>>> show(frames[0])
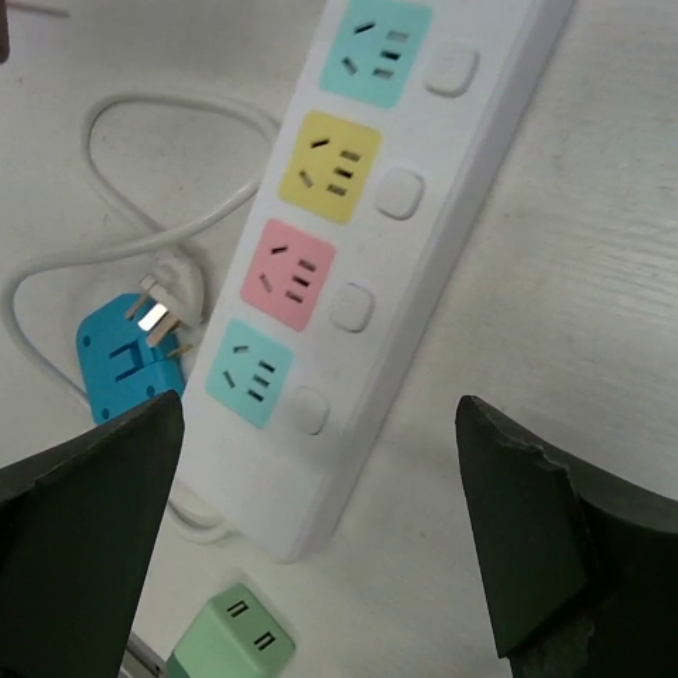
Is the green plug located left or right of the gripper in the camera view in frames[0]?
left
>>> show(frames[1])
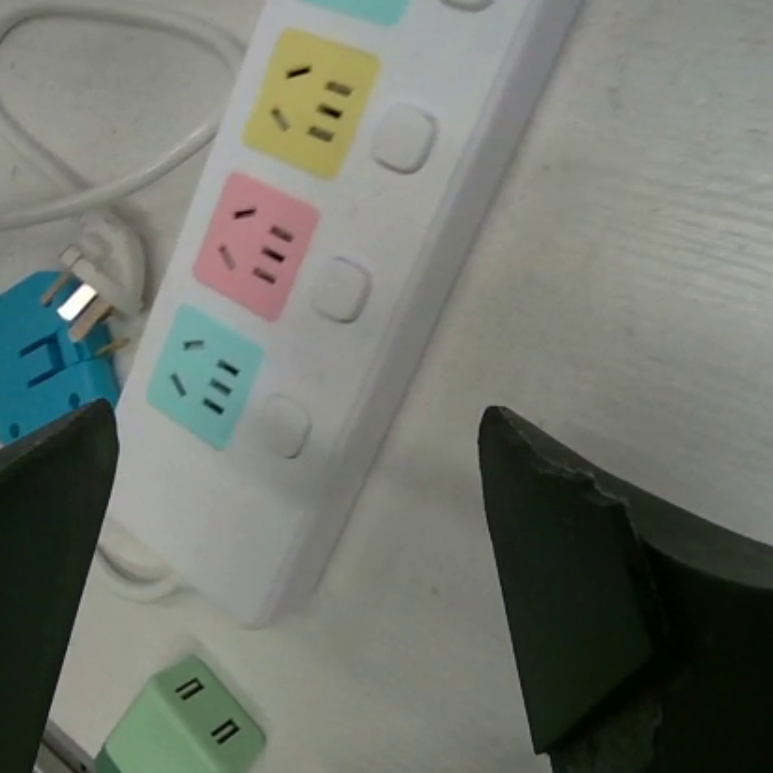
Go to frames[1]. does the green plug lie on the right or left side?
left
